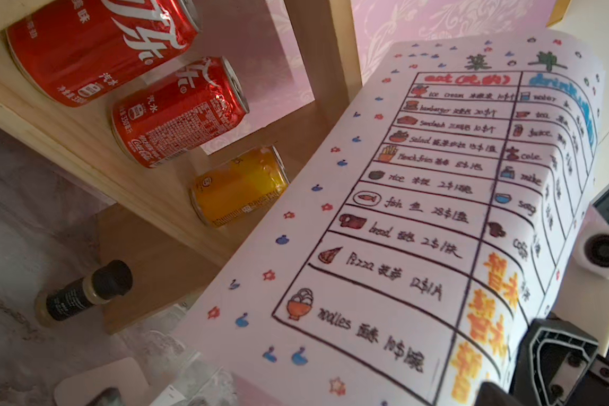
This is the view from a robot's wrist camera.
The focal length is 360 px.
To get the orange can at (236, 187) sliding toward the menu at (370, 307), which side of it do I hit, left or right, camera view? Left.
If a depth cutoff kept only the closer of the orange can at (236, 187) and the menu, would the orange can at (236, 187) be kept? No.
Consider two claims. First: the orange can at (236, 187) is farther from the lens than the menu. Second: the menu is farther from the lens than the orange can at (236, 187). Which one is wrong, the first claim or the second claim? The second claim.
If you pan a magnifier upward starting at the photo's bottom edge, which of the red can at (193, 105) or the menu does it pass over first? The menu.
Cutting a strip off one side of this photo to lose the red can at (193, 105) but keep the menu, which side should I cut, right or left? Left.
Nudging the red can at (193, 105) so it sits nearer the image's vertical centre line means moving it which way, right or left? Right.
